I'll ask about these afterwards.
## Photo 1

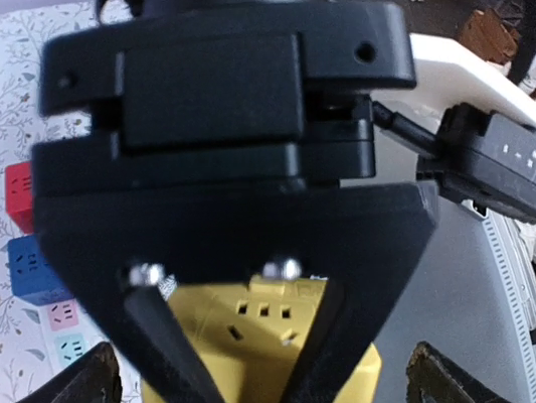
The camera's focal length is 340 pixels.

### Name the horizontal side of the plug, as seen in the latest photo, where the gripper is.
right

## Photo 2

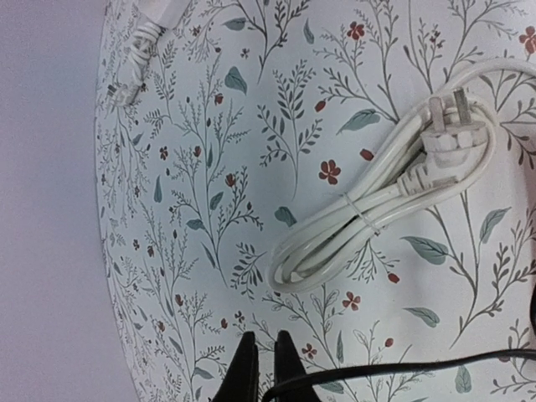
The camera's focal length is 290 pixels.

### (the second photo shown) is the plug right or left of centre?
right

